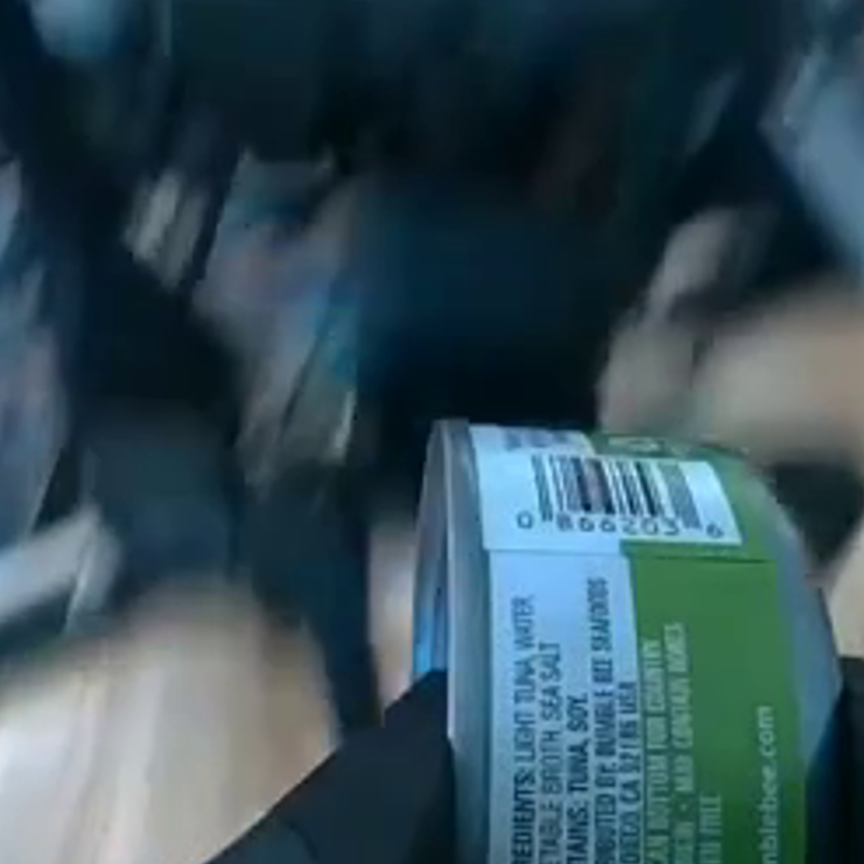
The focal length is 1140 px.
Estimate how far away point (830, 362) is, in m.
0.55
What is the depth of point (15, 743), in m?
0.53
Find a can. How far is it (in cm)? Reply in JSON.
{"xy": [620, 610], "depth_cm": 9.1}
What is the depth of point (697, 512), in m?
0.10
